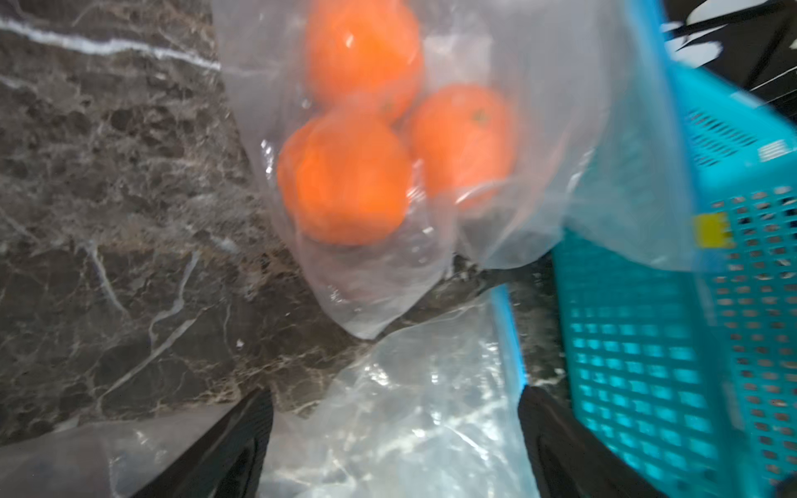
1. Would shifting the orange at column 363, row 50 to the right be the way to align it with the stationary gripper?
Yes.
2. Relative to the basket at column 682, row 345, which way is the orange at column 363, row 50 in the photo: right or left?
Left.
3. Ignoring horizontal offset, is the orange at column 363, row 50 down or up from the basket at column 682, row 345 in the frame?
Up.
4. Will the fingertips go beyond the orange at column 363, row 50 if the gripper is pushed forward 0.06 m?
No.
